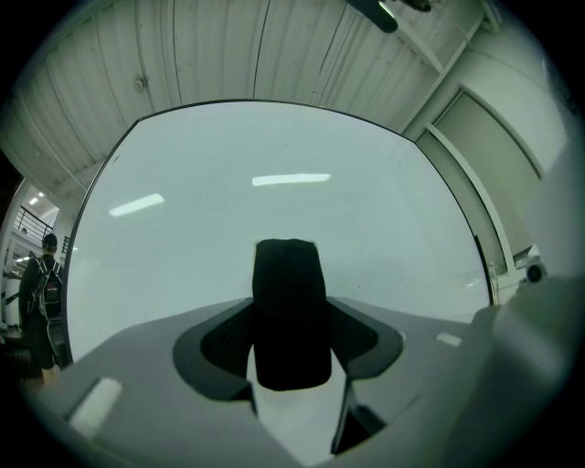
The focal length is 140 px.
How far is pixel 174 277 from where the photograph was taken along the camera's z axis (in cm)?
10.2

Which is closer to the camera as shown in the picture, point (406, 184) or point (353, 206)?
point (353, 206)

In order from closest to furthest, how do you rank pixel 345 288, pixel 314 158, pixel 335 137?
pixel 345 288 → pixel 314 158 → pixel 335 137

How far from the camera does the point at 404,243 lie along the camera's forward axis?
177mm

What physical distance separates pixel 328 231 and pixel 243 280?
10.1 cm

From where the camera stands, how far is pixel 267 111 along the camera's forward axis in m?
0.241

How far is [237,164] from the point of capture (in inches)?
6.36

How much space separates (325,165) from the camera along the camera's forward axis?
0.199 metres

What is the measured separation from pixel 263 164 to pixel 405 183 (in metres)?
0.309

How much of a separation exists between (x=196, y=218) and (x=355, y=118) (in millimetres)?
506

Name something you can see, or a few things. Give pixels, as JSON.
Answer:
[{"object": "eraser", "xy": [290, 310]}]

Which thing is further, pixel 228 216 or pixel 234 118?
pixel 234 118

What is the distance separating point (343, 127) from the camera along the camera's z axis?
0.284 metres

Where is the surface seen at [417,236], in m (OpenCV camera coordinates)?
(0.220, 0.006, 0.193)

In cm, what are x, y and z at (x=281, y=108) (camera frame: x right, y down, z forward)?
(-2.4, -29.5, 26.1)

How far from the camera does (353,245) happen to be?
152mm

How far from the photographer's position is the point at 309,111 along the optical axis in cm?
28.1

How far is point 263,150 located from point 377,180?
7.97 inches
